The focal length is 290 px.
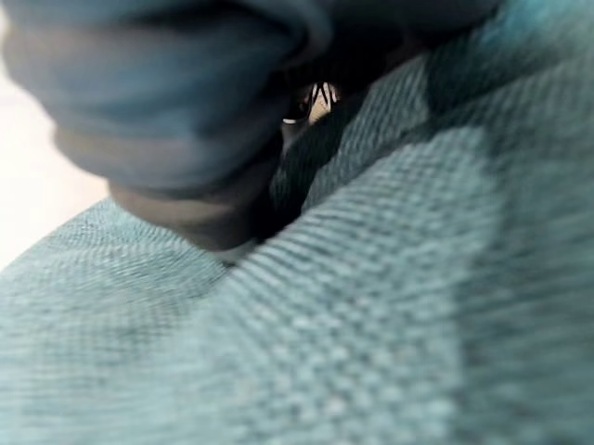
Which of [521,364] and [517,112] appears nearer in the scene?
[521,364]

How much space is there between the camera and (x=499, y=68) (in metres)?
0.071

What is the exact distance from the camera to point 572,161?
5.1 centimetres

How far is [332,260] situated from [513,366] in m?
0.035

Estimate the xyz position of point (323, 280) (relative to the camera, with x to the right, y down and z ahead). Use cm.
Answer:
(0.9, 0.9, 6.4)

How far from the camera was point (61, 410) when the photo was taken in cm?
7.1

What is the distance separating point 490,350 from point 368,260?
0.082 ft

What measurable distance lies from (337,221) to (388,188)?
0.014m

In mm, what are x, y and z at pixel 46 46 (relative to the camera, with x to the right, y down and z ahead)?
(-41, -33, 50)

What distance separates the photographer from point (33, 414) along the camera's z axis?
72mm

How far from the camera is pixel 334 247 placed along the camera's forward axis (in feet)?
0.223

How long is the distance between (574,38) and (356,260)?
68mm

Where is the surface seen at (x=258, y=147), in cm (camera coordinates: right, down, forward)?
(-0.6, -2.1, 6.8)

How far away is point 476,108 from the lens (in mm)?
72

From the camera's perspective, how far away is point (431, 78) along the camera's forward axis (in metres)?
0.072

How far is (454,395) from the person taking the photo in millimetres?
44

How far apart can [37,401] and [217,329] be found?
1.96 inches

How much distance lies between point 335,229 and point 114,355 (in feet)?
0.227

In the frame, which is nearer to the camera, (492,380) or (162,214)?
(492,380)

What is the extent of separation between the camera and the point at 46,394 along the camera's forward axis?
75mm
